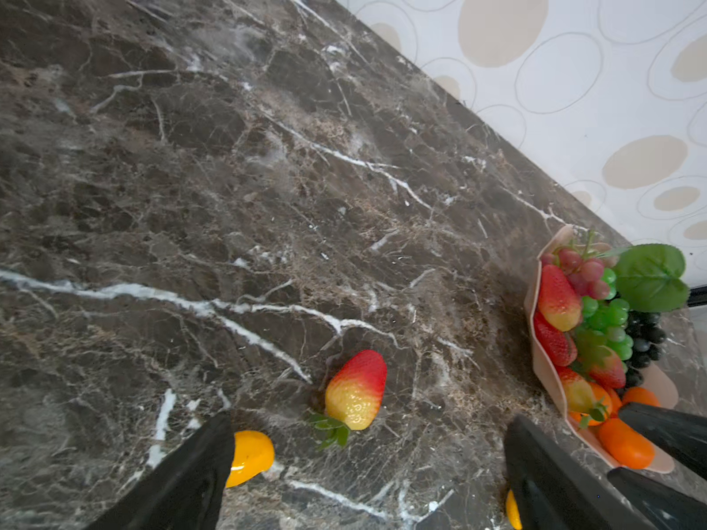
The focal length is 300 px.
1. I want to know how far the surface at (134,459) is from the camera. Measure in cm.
around 17.5 centimetres
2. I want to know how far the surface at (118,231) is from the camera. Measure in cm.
around 20.5 centimetres
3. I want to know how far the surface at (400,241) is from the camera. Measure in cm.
around 31.0 centimetres
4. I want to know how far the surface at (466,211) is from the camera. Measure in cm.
around 37.4 centimetres
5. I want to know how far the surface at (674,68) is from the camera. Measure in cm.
around 35.9 centimetres
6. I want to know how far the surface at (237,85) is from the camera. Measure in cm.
around 28.0 centimetres
